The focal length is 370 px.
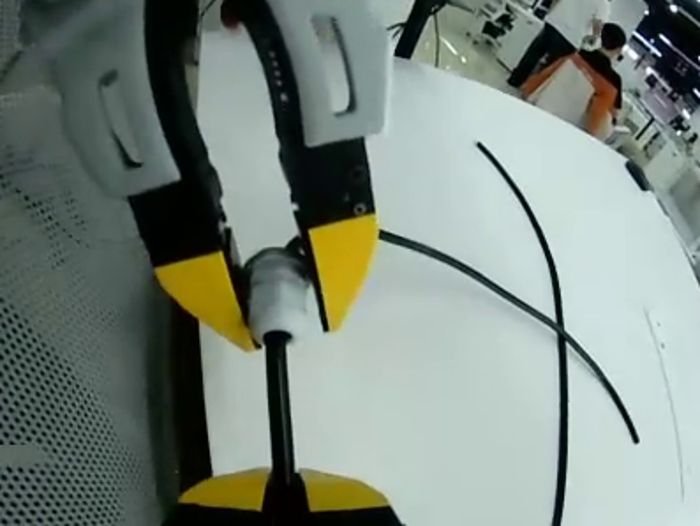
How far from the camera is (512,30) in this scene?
341.3 centimetres

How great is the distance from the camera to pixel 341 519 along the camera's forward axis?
0.234 ft

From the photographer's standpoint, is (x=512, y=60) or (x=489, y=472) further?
(x=512, y=60)

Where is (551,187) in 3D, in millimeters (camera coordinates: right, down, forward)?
(282, -110, 460)

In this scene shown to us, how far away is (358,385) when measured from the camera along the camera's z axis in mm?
212

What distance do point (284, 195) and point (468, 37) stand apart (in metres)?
4.685

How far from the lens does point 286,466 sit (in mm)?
96

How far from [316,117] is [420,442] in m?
0.195

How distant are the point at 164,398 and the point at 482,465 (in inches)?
8.04

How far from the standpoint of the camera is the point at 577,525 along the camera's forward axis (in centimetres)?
21.1

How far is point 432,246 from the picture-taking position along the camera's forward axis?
29.9 centimetres

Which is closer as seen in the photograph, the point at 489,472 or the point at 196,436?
the point at 196,436

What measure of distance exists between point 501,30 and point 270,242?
4.872 m

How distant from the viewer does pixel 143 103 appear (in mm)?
68

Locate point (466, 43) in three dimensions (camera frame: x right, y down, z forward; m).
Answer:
(1.396, -2.500, 3.568)

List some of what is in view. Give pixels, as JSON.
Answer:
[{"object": "thin black cable", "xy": [277, 410]}]

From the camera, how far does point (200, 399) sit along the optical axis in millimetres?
181
